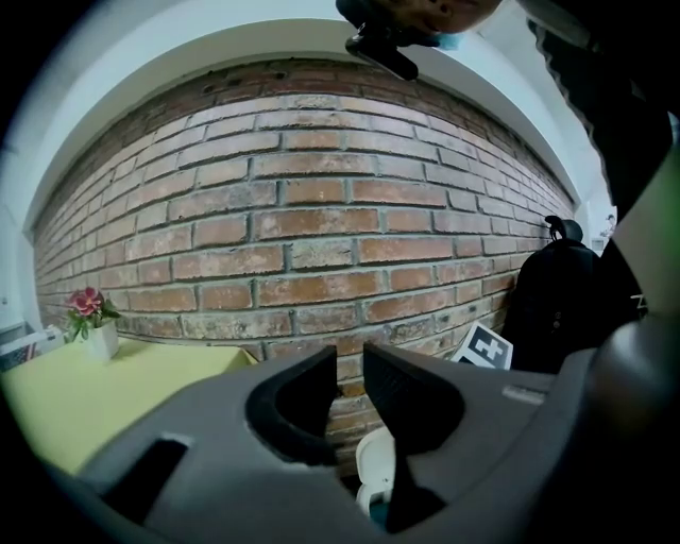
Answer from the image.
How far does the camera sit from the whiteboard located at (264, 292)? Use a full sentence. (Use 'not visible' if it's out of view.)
not visible

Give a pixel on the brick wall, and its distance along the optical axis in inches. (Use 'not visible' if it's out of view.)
(319, 223), 10.8 inches

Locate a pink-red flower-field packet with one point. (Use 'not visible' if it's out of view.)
not visible

